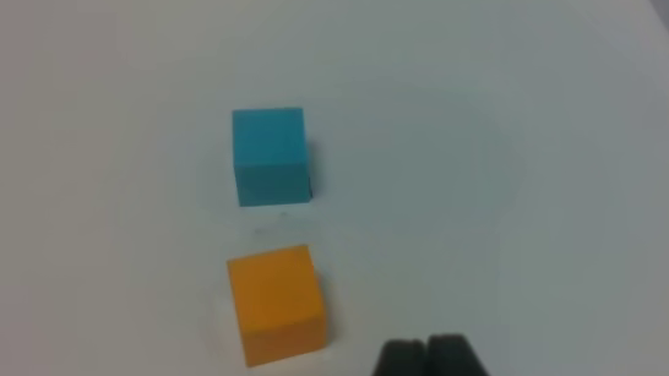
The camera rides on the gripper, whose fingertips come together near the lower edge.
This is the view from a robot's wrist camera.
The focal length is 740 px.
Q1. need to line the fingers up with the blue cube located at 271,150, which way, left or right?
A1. The blue cube located at 271,150? left.

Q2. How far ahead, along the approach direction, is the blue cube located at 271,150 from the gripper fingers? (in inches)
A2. Close to 11.5 inches.

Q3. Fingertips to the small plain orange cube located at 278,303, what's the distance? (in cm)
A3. 24.2 centimeters.

